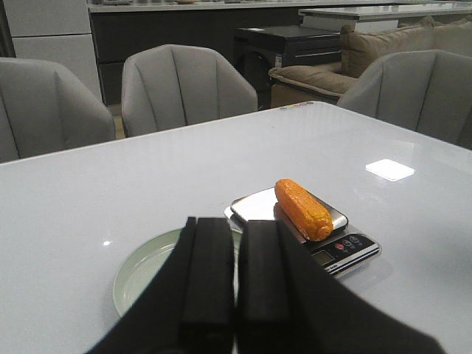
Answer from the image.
**Could you tell me the width of the corn (inches)? Digits only.**
1.8

**Could you estimate how far the corn is from the camera (inches)? Digits only.**
18.8

**Report the point-to-point distance between the corn @ (308, 215) and the scale @ (348, 248). Answer in inches. Digits only.**
3.0

